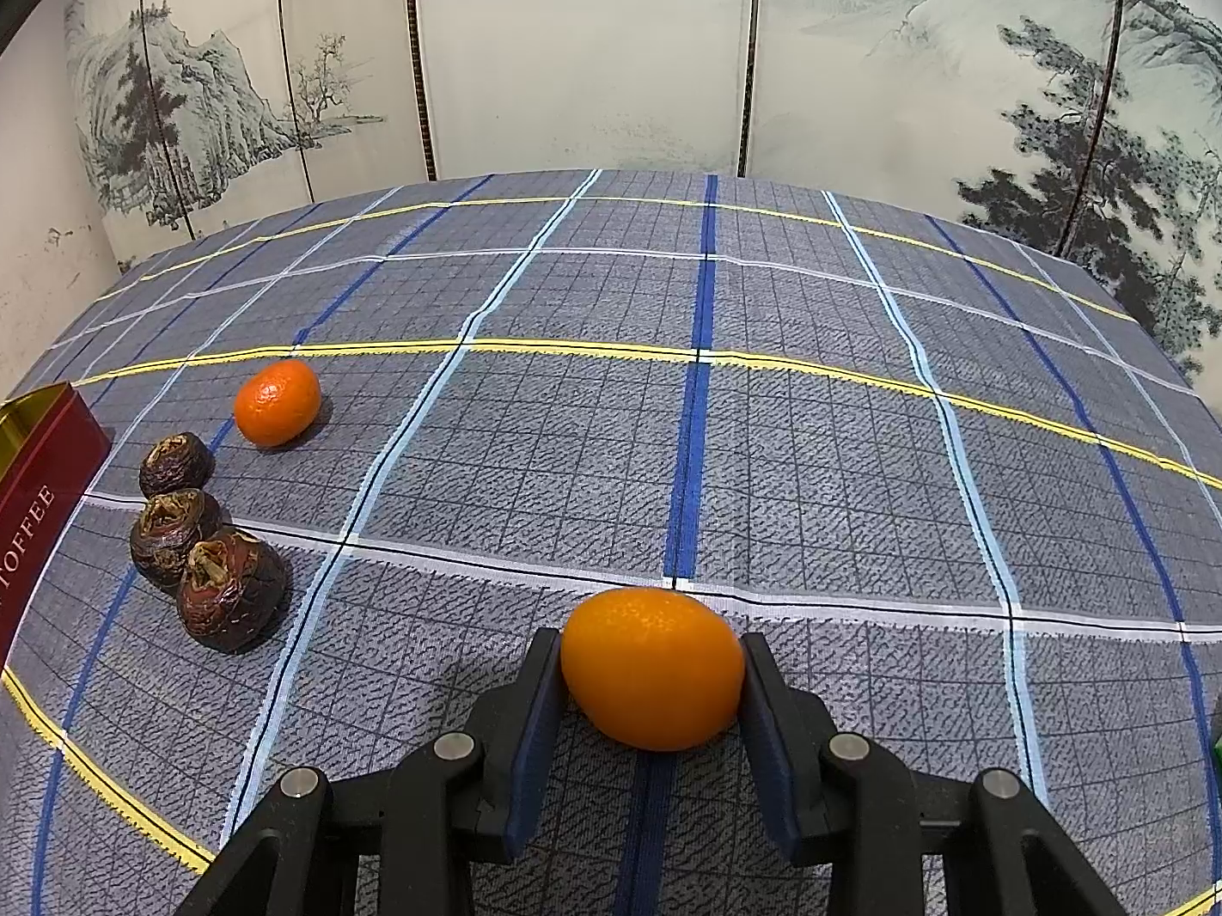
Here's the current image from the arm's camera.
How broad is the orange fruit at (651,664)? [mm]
36 millimeters
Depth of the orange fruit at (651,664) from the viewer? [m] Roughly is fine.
0.09 meters
